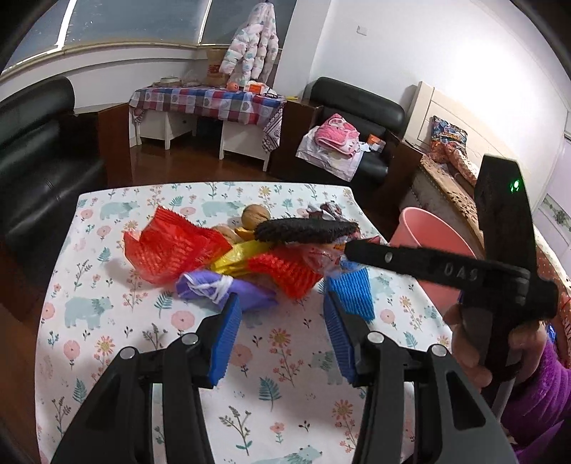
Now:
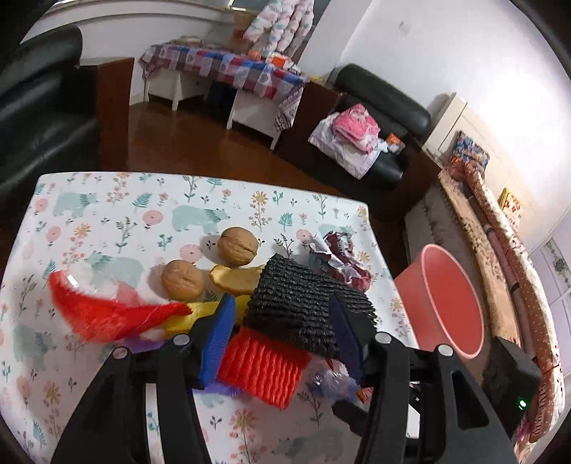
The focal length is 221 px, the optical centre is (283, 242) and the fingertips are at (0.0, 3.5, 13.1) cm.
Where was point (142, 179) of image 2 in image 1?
[173, 187]
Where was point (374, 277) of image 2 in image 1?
[365, 233]
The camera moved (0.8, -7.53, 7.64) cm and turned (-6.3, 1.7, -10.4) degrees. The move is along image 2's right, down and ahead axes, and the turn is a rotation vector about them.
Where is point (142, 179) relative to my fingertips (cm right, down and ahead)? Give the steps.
Same point in image 1: (173, 187)
Lens distortion: significant, but it mostly cancels in the depth
Corrected for the turn = (173, 187) rotated by (6.3, -1.7, 10.4) degrees = (175, 138)
Parallax in y = 138 - 179 = -41 px
Pixels from centre = 138 - 242 = -104 px
Depth = (focal length * move down - pixels from centre * move ahead) / parallax = (221 * (-7.53) - (-104) * 7.64) / (-41) = (-1664.13 - (-794.56)) / (-41) = -869.57 / (-41) = 21.2 cm
Right of the camera ~ -16.6 cm
Down from the camera ~ -7.3 cm
From the fingertips = (right, down, depth) - fingertips = (-16.6, -7.3, 21.2) - (0.0, 3.5, 13.1) = (-16.6, -10.8, 8.1) cm
If I closed now, would that point be between the fingertips? no
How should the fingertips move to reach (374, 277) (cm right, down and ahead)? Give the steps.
Same point in image 1: (365, 233)
Lens distortion: small
Corrected for the turn = (365, 233) rotated by (6.3, -1.7, 10.4) degrees = (361, 223)
Parallax in y = 223 - 277 = -54 px
Pixels from centre = 223 - 242 = -19 px
Depth = (focal length * move down - pixels from centre * move ahead) / parallax = (221 * (-7.53) - (-19) * 7.64) / (-54) = (-1664.13 - (-145.16)) / (-54) = -1518.97 / (-54) = 28.1 cm
Right of the camera ~ 12.5 cm
Down from the camera ~ 4.8 cm
From the fingertips = (right, down, depth) - fingertips = (12.5, 4.8, 28.1) - (0.0, 3.5, 13.1) = (12.5, 1.3, 15.0) cm
If I closed now, would that point be between the fingertips? no
